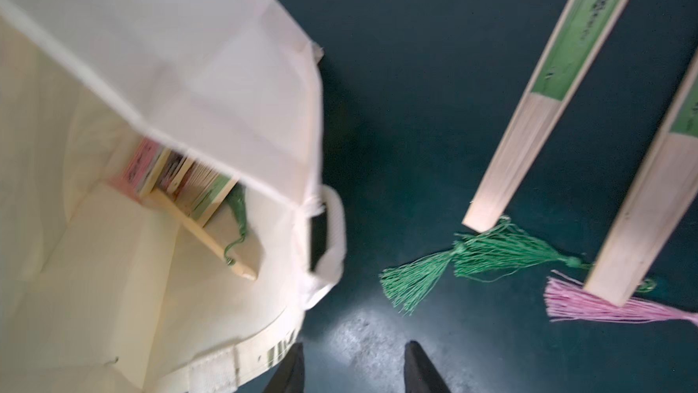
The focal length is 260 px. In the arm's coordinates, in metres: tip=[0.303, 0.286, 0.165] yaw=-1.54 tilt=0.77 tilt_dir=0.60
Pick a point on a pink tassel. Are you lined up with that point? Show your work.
Pink tassel: pixel (617, 309)
Where the gripper would land, going straight down: (427, 301)
Error right in the picture ~ 0.120 m
Error up in the picture ~ 0.005 m (as if seen from straight overhead; perspective puts the point's pixel below the landing spot)
Picture right, in the arm's axes = (cos(yaw), sin(yaw)) = (cos(-1.54), sin(-1.54)) = (0.031, -1.000)
Picture up, in the arm's axes = (-sin(yaw), cos(yaw)) = (1.000, 0.031)
Move = error right * picture right + error up * picture up = 0.120 * (0.031, -1.000) + 0.005 * (1.000, 0.031) = (0.009, -0.120) m
Target = tip + move = (0.303, 0.286) + (0.009, -0.120) = (0.312, 0.166) m
Distance to move = sqrt(0.009**2 + (-0.120)**2) = 0.120 m
Lined up (within 0.02 m)? 0.120 >= 0.02, so no
